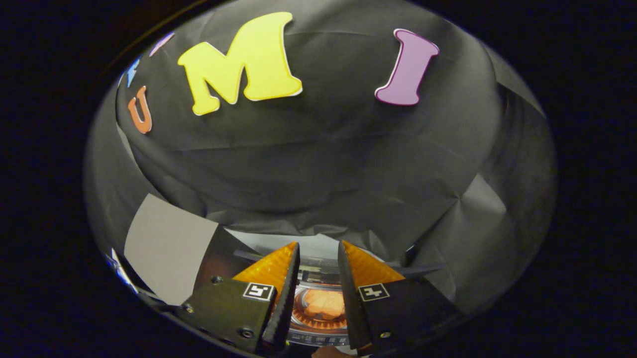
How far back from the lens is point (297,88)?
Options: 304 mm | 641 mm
304 mm
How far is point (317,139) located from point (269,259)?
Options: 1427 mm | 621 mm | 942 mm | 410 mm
410 mm
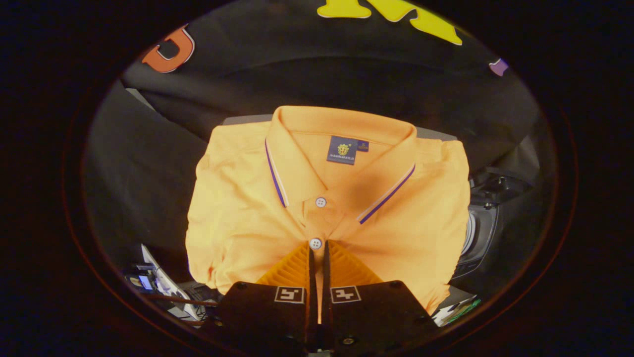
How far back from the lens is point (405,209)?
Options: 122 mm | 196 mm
122 mm
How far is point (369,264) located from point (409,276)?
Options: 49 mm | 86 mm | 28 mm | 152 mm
49 mm
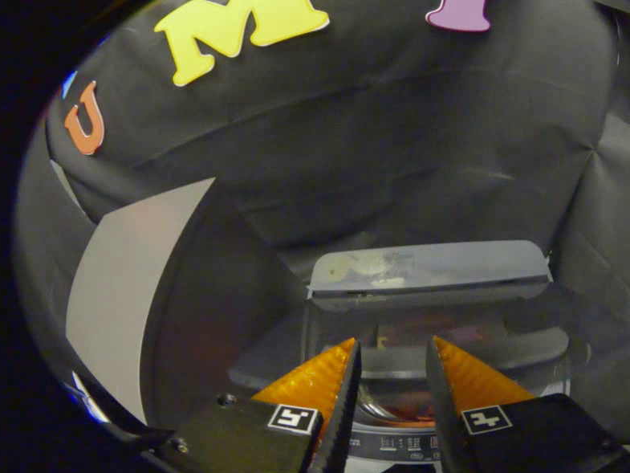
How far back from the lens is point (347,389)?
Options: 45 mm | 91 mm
91 mm
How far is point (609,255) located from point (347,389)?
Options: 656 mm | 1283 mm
656 mm
